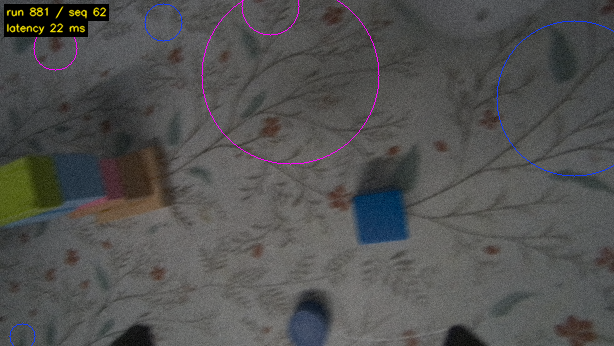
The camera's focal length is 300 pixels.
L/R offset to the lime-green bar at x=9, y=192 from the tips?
Left: 16.5 cm.

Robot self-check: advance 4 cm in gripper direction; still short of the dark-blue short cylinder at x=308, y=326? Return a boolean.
True

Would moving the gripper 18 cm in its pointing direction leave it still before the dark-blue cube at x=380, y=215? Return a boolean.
False

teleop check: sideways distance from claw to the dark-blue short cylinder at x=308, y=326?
Right: 0.9 cm.

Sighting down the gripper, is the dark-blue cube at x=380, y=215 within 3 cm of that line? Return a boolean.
False

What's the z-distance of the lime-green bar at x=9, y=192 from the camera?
17.2 cm.

